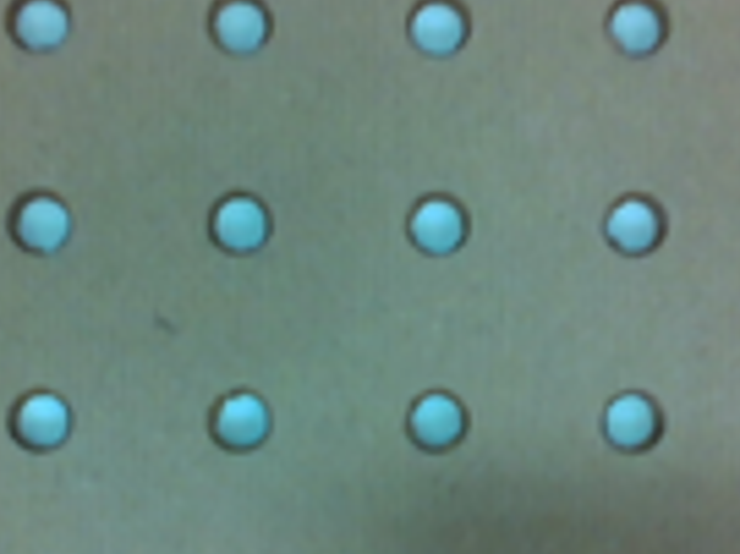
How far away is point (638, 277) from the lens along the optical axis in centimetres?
21.8

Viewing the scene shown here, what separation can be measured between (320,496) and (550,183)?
50mm

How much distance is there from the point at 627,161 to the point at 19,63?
0.257 ft

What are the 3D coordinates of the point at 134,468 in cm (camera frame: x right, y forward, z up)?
(-3.0, 21.2, -2.4)

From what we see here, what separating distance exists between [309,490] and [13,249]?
0.049 m

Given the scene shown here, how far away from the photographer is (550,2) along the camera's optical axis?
0.718 ft

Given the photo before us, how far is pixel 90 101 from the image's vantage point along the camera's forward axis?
8.44 inches

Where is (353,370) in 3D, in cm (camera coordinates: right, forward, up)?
(-0.2, 21.5, -1.2)

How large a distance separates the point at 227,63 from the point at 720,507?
85 millimetres

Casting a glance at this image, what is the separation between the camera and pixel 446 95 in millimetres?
217

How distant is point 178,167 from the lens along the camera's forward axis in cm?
21.5

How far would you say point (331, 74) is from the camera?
0.710 feet

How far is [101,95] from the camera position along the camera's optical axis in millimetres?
214

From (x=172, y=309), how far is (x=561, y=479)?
0.054 m

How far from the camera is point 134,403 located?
0.697ft

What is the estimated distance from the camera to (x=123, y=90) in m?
0.215

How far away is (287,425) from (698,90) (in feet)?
0.222

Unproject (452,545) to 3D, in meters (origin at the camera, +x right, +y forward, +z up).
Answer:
(0.011, 0.214, -0.034)
